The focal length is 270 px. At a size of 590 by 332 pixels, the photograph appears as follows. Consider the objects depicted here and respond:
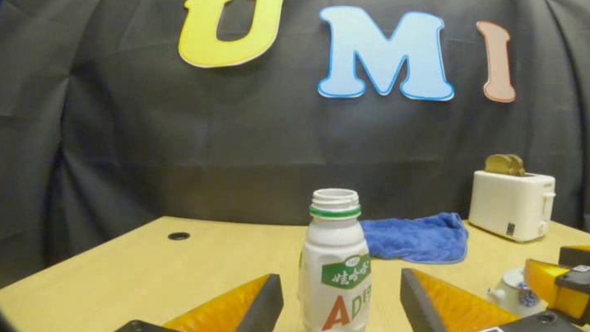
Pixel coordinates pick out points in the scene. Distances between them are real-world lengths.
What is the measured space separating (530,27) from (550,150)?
18.85 inches

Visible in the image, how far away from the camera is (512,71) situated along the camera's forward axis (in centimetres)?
50.1

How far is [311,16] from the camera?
58.4 cm

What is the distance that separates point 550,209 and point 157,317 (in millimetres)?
686

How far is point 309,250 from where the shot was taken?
6.59 inches

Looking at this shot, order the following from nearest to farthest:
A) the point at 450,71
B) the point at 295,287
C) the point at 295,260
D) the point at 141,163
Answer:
1. the point at 295,287
2. the point at 295,260
3. the point at 450,71
4. the point at 141,163

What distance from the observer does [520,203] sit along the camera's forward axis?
369 mm

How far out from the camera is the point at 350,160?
0.596 meters

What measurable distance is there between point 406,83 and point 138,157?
29.32 inches

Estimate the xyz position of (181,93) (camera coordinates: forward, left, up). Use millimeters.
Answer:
(635, 309, 214)

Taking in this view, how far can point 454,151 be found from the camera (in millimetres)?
563

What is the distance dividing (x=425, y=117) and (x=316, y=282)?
0.553 meters

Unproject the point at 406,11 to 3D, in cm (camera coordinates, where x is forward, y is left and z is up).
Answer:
(53.9, -28.0, 47.0)

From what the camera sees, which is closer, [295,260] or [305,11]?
[295,260]

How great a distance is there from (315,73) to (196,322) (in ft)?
1.995

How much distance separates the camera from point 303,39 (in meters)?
0.593

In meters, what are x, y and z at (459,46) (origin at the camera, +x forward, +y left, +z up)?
(0.527, -0.421, 0.362)

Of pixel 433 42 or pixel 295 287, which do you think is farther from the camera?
pixel 433 42

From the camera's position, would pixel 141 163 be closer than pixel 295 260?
No

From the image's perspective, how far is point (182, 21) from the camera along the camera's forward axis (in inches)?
24.76

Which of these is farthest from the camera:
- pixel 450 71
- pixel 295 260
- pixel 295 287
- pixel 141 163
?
pixel 141 163

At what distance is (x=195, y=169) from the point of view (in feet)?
2.098

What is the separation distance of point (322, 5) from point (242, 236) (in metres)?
0.680
